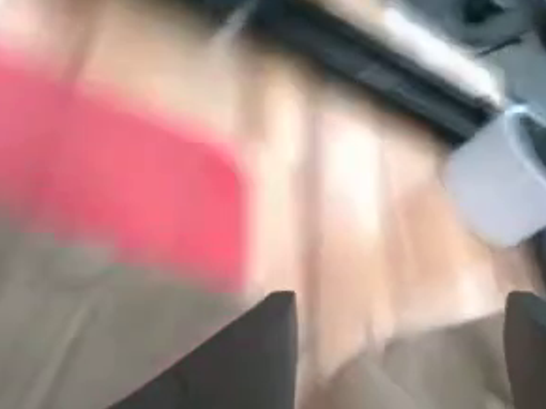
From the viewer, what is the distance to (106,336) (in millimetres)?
264

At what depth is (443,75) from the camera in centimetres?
57.6

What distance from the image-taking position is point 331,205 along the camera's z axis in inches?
15.49

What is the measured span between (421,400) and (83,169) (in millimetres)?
210

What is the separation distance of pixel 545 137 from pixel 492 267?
4.35 inches

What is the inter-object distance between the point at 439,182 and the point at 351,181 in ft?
0.351

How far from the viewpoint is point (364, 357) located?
10.87 inches

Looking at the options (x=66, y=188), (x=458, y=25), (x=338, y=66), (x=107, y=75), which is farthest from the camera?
(x=458, y=25)

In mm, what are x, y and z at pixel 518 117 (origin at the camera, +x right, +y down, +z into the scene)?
(199, -70, 471)

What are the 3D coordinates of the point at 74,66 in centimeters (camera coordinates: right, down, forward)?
(-10.4, -7.3, 33.9)

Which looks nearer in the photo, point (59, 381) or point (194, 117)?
point (59, 381)

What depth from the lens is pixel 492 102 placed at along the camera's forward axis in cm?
60.0

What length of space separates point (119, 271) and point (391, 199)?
0.720 ft

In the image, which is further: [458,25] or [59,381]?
[458,25]

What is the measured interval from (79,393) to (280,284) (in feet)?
0.400

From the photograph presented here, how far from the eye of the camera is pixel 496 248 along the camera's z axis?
483 millimetres

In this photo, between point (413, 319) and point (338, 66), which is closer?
point (413, 319)

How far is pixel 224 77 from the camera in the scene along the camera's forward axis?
40.4 centimetres

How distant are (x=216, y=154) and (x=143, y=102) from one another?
49 mm

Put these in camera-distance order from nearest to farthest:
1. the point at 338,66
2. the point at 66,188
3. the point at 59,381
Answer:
the point at 59,381, the point at 66,188, the point at 338,66

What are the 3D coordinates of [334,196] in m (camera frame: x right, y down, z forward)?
(0.042, -0.005, 0.402)

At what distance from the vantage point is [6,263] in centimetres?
25.9

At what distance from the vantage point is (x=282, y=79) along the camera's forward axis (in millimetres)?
442
